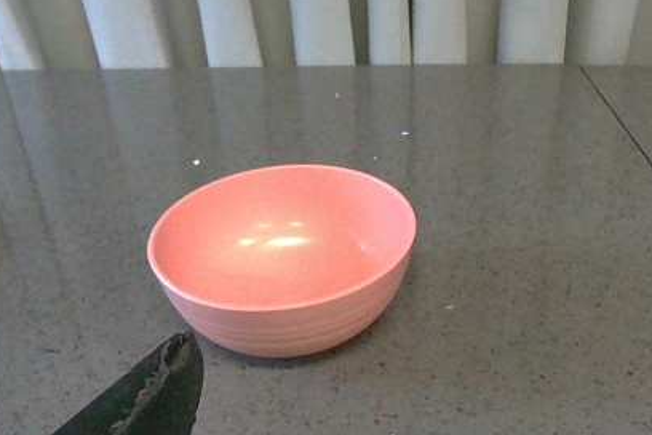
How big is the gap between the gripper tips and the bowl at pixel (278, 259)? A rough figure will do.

~30 cm

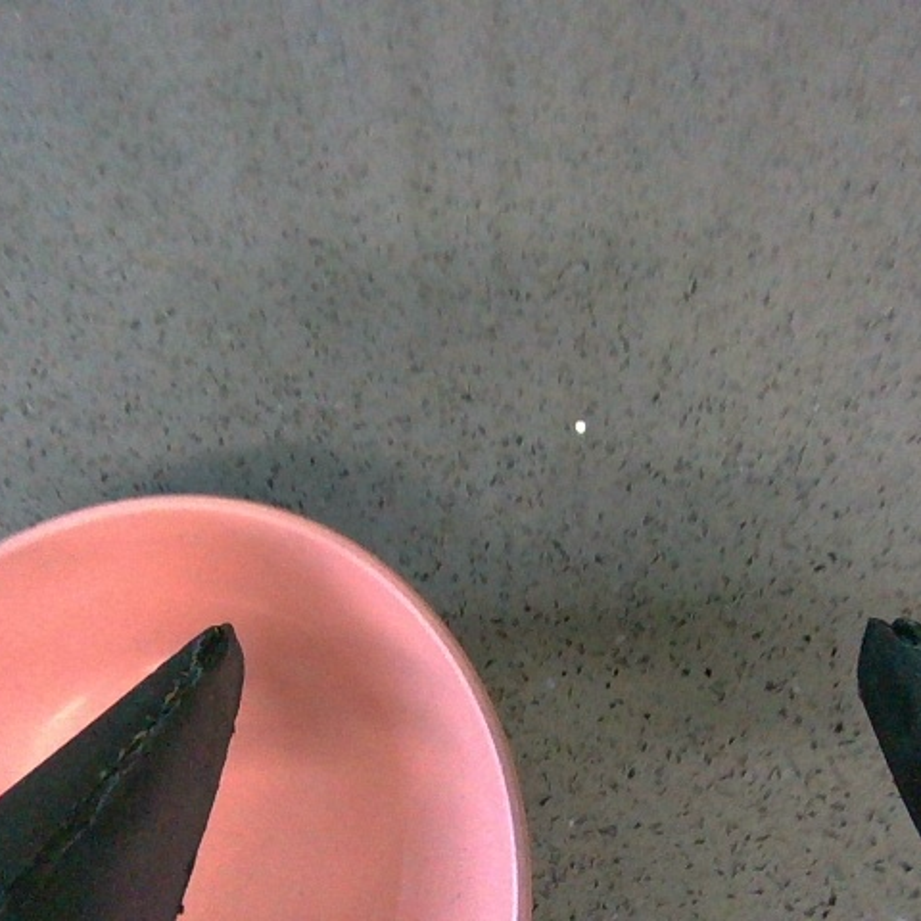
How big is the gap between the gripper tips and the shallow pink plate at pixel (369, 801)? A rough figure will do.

~10 cm

